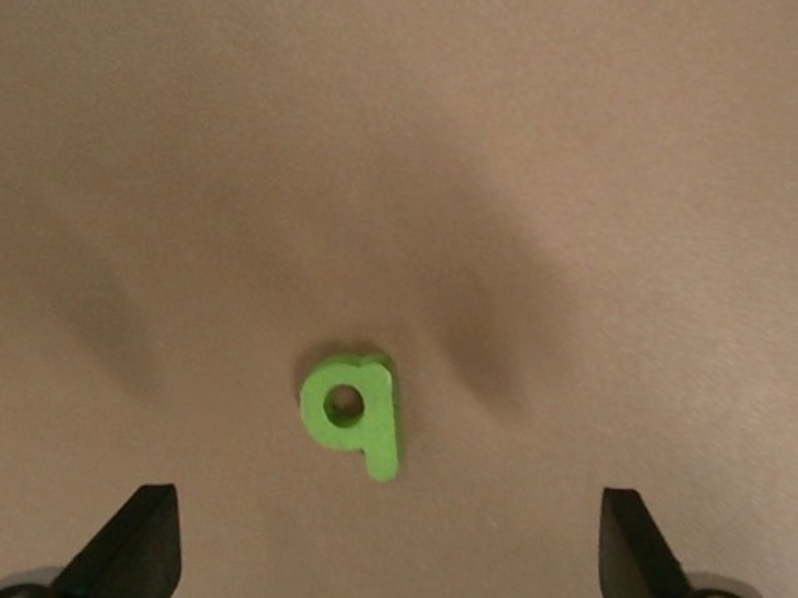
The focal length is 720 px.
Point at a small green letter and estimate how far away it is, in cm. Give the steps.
Location: (368, 427)
Edges: (303, 418), (396, 418)
Apparent size = 396 - 303 = 93 px
True size: about 2.4 cm
Depth = focal length * true size / apparent size = 720 * 2.4 / 93 = 18.6 cm
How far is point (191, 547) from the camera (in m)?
0.200
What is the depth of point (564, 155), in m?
0.174
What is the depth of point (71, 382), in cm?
19.1
